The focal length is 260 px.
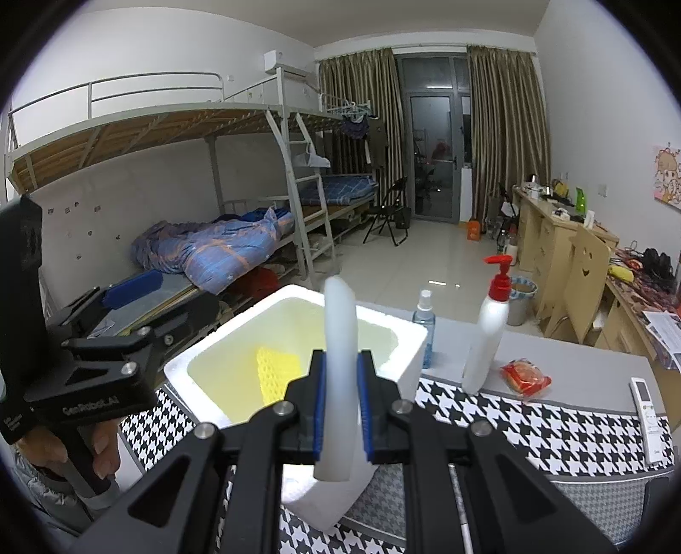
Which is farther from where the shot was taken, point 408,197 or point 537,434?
point 408,197

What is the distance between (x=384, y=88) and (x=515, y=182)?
2.23m

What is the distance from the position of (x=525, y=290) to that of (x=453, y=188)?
2.42 m

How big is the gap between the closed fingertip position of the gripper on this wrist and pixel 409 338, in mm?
100

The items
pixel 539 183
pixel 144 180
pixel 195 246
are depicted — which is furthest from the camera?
pixel 539 183

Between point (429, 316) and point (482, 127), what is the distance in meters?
3.57

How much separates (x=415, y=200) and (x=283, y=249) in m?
2.31

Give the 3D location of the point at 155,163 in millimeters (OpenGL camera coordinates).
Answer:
(-1602, 1092, -1626)

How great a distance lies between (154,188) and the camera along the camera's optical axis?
169.0 cm

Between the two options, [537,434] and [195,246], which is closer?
[537,434]

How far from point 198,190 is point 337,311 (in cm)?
259.9

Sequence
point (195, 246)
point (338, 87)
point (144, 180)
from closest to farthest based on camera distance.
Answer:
point (195, 246)
point (144, 180)
point (338, 87)

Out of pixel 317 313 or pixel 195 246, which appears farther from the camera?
pixel 195 246

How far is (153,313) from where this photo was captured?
113.9 cm

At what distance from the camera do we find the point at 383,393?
89 mm

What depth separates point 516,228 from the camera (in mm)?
2348

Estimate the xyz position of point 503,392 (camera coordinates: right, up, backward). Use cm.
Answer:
(24.3, -15.2, -31.3)

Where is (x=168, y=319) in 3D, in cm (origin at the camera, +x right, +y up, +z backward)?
(-8.4, -1.4, -10.7)

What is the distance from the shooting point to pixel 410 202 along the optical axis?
12.207ft

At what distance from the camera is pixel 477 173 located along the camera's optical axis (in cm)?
291.6

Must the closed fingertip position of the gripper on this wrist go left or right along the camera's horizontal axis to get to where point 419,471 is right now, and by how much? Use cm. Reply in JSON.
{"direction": "right", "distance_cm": 1.8}

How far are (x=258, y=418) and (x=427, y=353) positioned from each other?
0.35 m

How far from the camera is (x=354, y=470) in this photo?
16.1 centimetres

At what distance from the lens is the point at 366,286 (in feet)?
7.04

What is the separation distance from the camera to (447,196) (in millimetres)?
3433

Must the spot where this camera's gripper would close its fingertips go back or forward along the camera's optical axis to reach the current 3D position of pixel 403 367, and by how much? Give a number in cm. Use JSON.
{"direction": "forward", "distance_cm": 5.5}

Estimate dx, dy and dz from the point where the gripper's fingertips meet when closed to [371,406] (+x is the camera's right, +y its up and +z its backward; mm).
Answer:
(9, -3, 47)
